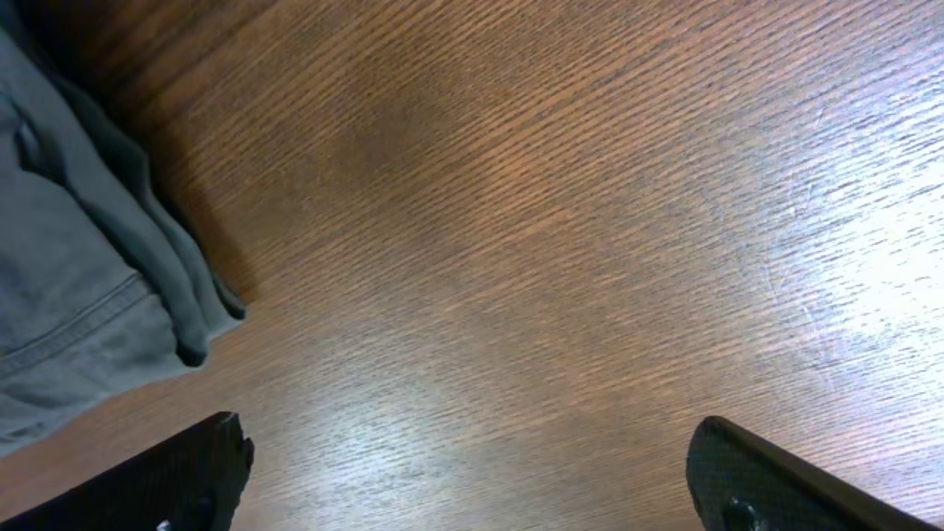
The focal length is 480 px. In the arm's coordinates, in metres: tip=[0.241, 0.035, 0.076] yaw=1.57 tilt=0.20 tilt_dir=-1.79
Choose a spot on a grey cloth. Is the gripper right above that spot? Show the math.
Grey cloth: at (115, 303)
Where the gripper would land: (516, 268)
Gap right in the image ≈ -0.163 m
Gap up in the image ≈ -0.021 m
Image right, in the arm's axes = (cos(yaw), sin(yaw)) = (cos(1.57), sin(1.57)) = (0.001, 1.000)
Image up, in the arm's axes = (-sin(yaw), cos(yaw)) = (-1.000, 0.001)
Move = gap right × image right + gap up × image up = -0.163 × (0.001, 1.000) + (-0.021) × (-1.000, 0.001) = (0.021, -0.163) m
Goal = tip + move = (0.241, 0.035) + (0.021, -0.163) = (0.262, -0.128) m
Distance to move = √(0.021² + (-0.163)²) = 0.164 m
Lined up (within 0.02 m)? 0.164 ≥ 0.02, so no
